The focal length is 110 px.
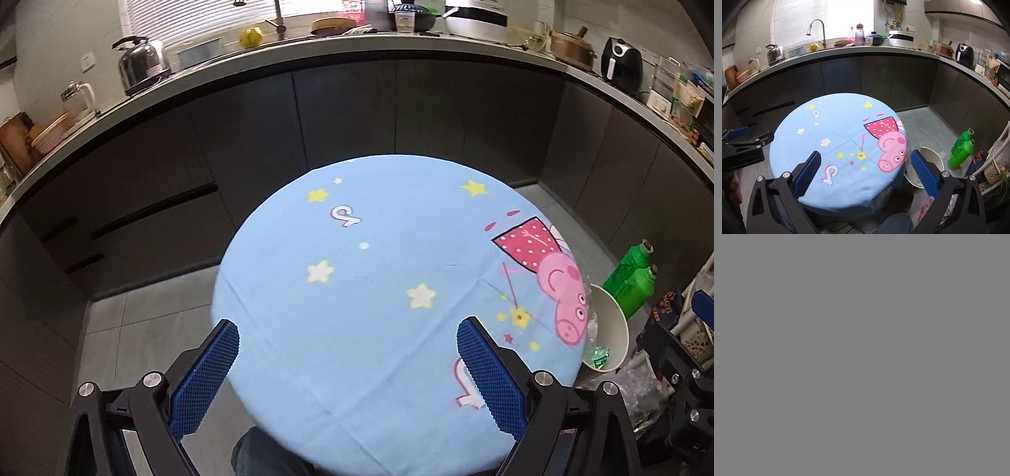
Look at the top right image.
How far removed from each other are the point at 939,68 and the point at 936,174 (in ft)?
4.970

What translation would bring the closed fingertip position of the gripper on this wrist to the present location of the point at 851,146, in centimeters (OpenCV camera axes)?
(-5.0, 4.8, 21.9)

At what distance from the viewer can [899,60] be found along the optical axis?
95.3 centimetres

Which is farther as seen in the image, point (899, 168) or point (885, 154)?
point (885, 154)

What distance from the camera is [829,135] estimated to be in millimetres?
384

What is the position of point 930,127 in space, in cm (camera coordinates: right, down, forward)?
(78.1, 9.9, 118.8)

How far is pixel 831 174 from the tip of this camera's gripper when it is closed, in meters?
0.208

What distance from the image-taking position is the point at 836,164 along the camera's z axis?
0.970ft

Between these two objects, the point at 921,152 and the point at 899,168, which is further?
the point at 921,152

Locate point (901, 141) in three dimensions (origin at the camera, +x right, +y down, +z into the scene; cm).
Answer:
(11.9, 7.3, 35.7)

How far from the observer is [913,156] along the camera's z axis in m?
0.105

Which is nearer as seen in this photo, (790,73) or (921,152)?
(921,152)

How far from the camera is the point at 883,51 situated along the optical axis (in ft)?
2.816

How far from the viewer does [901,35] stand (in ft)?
3.025

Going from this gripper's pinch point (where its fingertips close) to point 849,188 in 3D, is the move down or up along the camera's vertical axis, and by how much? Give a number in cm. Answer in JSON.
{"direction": "down", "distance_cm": 13.8}

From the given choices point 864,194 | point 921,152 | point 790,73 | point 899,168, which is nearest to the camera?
point 864,194

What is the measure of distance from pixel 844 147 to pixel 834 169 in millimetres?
85

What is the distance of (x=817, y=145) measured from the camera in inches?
13.74

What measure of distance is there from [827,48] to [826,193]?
1372 mm

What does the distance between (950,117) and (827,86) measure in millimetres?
1455

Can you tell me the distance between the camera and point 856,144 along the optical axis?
355 mm

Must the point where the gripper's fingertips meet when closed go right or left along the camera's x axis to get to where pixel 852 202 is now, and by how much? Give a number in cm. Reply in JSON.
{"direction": "left", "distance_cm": 3.4}

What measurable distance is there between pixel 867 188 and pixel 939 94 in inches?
57.87

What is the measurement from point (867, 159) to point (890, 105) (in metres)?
1.072

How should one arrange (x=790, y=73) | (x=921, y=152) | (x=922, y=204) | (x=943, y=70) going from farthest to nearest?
(x=943, y=70) → (x=790, y=73) → (x=922, y=204) → (x=921, y=152)

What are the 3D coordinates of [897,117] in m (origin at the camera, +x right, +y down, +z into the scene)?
(0.130, -0.010, 0.456)

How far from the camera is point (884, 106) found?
51.7 centimetres
